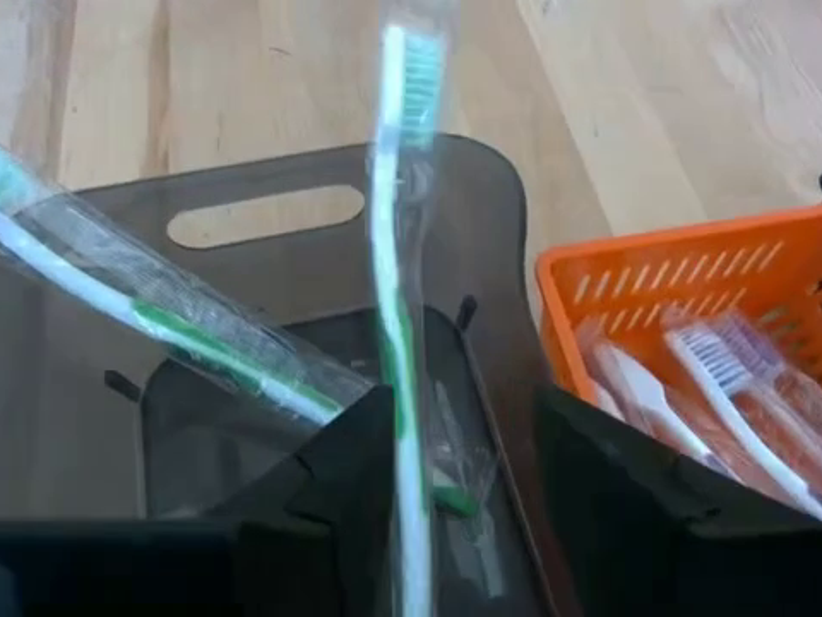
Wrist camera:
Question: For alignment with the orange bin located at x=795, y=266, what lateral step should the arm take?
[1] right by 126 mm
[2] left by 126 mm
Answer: [1]

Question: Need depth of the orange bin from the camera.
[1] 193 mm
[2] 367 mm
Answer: [1]

